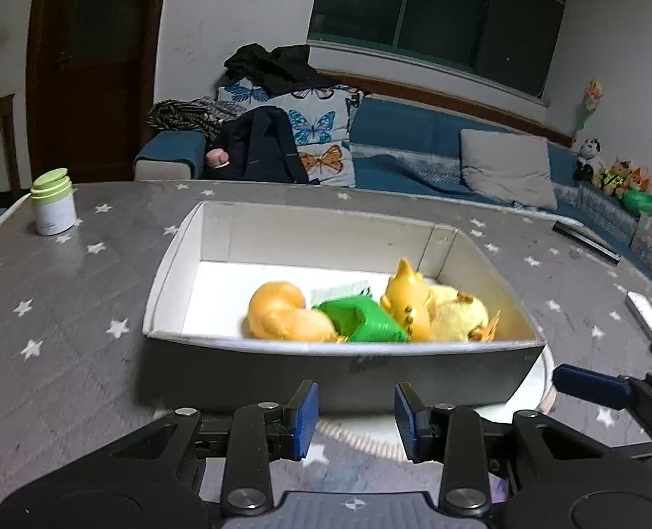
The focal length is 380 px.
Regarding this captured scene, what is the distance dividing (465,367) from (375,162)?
176.9 centimetres

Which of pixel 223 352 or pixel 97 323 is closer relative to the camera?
pixel 223 352

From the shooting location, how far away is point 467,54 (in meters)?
2.465

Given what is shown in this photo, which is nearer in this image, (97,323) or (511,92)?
(97,323)

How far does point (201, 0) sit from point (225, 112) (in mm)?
771

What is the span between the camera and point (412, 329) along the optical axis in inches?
10.94

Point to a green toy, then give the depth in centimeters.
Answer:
(359, 321), 26.6 centimeters

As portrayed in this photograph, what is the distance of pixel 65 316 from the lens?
29.7 cm

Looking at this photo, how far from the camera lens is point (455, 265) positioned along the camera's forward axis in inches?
15.86

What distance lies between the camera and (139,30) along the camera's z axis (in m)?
1.638

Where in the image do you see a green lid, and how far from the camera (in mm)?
(52, 181), 390 mm

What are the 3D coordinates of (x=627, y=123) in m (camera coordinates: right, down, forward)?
(1.965, -1.015, 1.786)

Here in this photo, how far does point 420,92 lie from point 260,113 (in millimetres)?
1347

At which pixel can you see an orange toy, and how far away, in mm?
(278, 316), 265 mm

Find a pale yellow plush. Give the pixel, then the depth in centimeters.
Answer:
[458,316], 29.3 centimeters

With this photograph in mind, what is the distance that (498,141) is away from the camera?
6.244 feet

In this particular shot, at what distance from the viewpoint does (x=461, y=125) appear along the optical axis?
1971 mm

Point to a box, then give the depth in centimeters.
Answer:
(344, 379), 22.9 centimeters

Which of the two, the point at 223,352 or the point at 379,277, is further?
the point at 379,277

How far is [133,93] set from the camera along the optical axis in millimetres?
1818

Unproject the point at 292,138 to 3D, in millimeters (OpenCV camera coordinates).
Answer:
(-135, -493, 1415)

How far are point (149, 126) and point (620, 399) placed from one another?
1.669 meters
